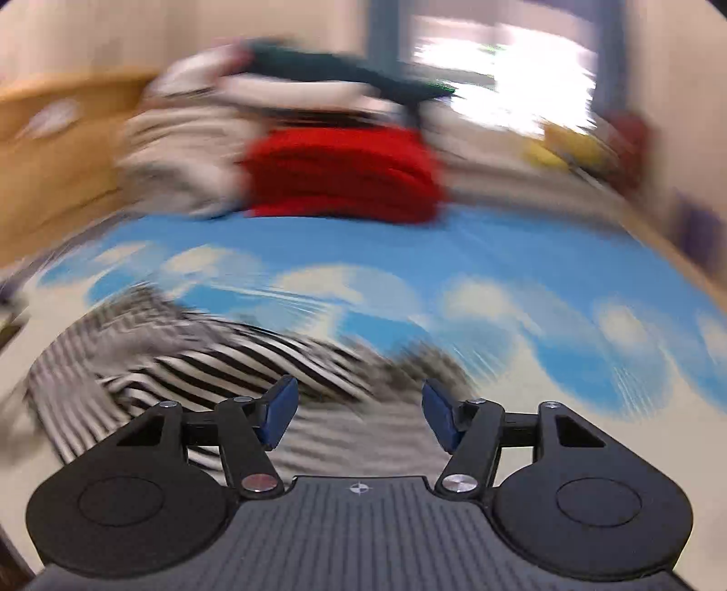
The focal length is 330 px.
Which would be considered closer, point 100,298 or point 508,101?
point 100,298

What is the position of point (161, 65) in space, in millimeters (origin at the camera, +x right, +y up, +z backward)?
(-977, 1194, -1169)

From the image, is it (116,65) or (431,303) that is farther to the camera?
(116,65)

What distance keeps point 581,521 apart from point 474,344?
427 millimetres

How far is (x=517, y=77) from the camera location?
161.8 cm

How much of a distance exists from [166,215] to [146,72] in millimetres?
738

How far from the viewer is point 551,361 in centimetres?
40.9

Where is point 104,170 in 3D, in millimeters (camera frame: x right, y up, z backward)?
(-990, 526, -977)

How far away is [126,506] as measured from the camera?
4.2 cm

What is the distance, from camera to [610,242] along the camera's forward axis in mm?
846

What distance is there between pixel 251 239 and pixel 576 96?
193.9 centimetres

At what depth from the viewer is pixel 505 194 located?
1.206 metres

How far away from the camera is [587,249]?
783mm

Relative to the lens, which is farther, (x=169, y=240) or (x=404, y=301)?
(x=169, y=240)

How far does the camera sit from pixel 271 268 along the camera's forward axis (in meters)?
0.657

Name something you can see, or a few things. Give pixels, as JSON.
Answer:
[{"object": "wooden headboard", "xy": [55, 150]}]

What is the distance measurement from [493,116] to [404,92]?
128.2 centimetres

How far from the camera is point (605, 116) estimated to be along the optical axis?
48.61 inches
